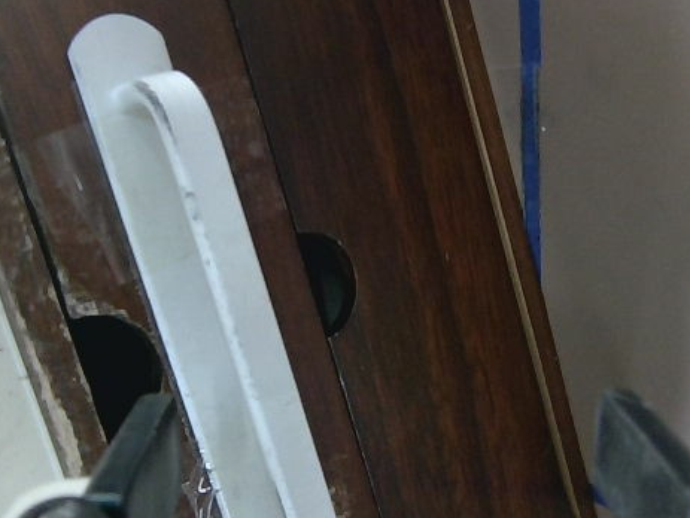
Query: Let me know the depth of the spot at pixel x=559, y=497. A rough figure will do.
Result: It's 32 cm away.
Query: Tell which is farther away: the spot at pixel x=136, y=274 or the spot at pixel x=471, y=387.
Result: The farther one is the spot at pixel x=471, y=387.
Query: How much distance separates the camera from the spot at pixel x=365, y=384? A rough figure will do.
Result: Roughly 26 cm.
